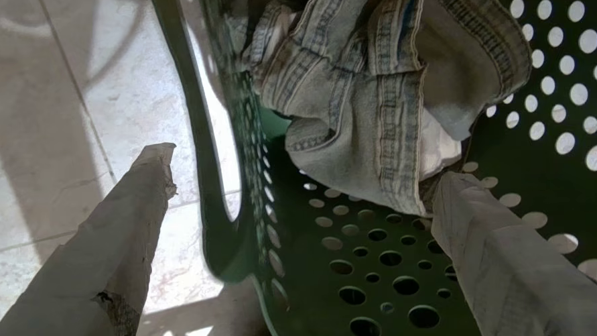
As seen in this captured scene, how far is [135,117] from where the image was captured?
53.0 cm

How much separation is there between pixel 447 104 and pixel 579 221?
0.414 ft

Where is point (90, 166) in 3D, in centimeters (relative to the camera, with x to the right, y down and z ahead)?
(-26.7, -0.2, 53.9)

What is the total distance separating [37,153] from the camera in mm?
522

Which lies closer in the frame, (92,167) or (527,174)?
(527,174)

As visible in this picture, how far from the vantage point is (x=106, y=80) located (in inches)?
20.12

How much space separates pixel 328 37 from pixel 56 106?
36.4 cm

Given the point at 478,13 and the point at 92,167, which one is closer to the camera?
the point at 478,13

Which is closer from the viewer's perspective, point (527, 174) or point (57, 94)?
point (527, 174)

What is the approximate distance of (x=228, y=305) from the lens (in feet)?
2.061

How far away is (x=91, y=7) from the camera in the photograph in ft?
1.593

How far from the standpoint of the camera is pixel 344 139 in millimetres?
353

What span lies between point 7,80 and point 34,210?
16.6 cm

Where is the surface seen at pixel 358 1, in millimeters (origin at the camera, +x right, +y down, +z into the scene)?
(41, -119, 326)

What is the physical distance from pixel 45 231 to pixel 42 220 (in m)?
0.015

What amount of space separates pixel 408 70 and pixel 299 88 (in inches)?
3.17

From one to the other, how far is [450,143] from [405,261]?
11.5cm

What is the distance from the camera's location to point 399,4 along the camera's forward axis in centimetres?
30.2

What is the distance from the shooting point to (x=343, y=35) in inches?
13.04

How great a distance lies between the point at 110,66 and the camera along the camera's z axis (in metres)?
0.507

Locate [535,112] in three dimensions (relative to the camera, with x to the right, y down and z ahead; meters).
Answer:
(0.189, -0.044, 0.369)
